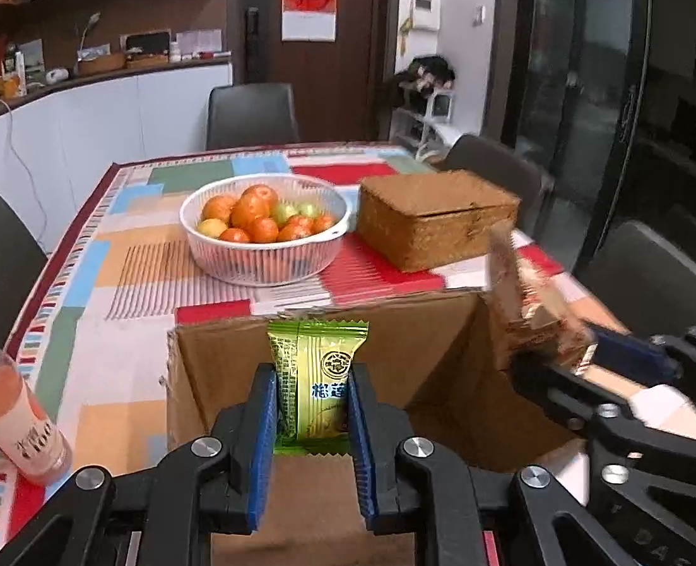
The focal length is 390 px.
What is the depth value of point (87, 28), in centimeters? roughly 135 centimeters
ok so point (240, 443) and point (509, 75), which one is further away from the camera in this shot point (509, 75)
Between point (191, 58) and point (17, 198), what's closest to the camera? point (17, 198)
Tell me how far into the scene point (134, 136) sits, measured from the camera. Measure in centimeters. roughly 158 centimeters
how far point (240, 443) from point (17, 198)
Measure in centimeters. roughly 153 centimeters
Calculate the distance from point (134, 136) to point (509, 75). Measure in centimeters. roughly 189 centimeters
